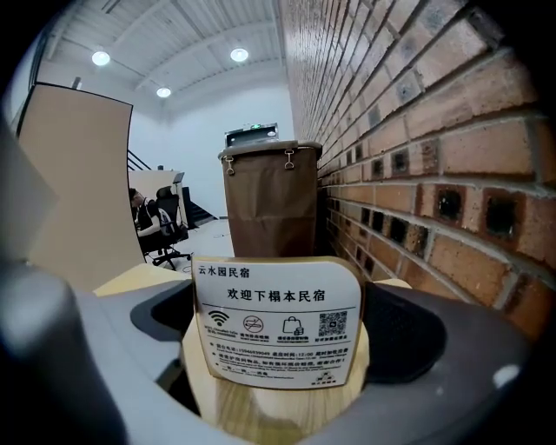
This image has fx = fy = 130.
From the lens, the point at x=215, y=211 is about 4.7 m away.
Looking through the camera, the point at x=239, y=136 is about 4.1 m away.
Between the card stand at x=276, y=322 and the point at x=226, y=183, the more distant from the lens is the point at x=226, y=183.
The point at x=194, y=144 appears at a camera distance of 4.1 m.
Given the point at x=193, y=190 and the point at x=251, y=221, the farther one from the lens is the point at x=193, y=190.
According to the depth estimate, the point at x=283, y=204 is 0.5 m from the camera.
